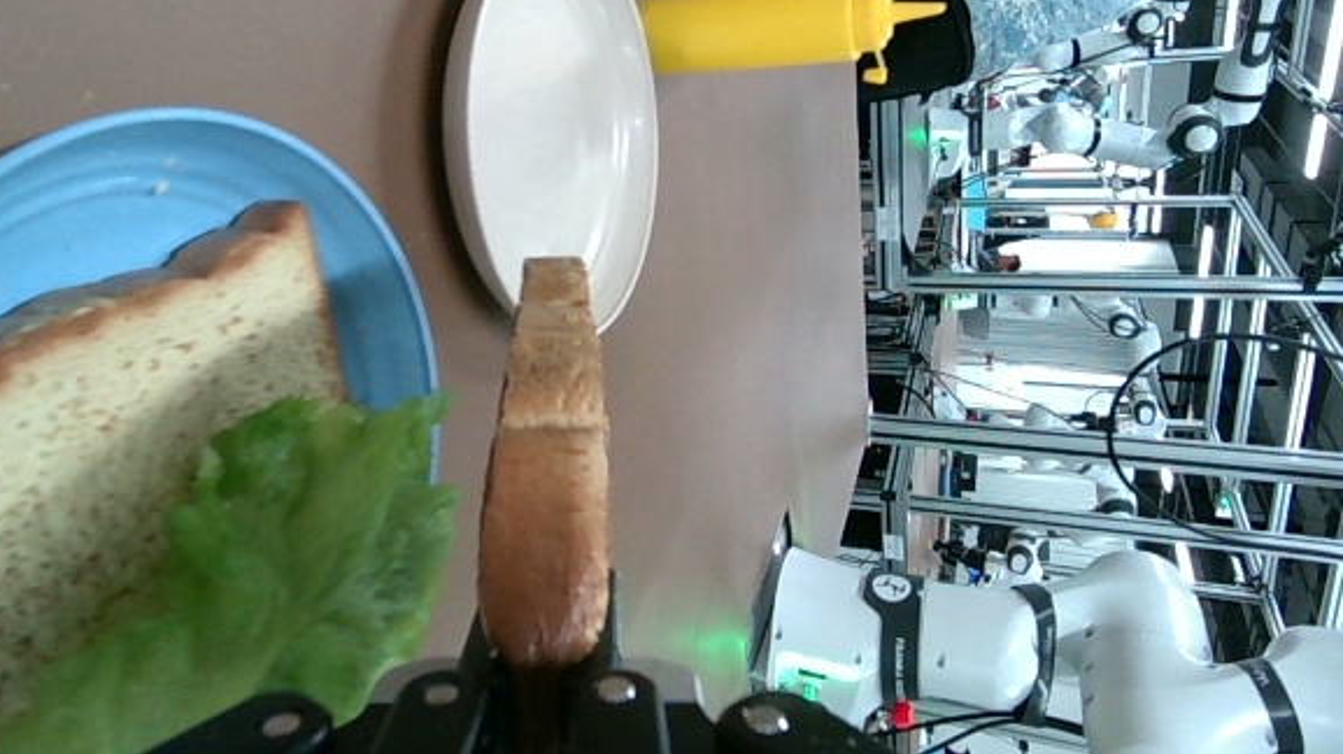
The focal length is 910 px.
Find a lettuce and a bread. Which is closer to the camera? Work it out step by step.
Lettuce: at (301, 573), depth ≈ 25.4 cm
Bread: at (543, 520), depth ≈ 13.3 cm
Depths: 13.3 < 25.4
Closer: bread
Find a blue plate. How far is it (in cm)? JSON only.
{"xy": [98, 198], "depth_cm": 23.5}
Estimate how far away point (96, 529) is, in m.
0.22
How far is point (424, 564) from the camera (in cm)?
31.0
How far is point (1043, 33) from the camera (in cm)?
181.5
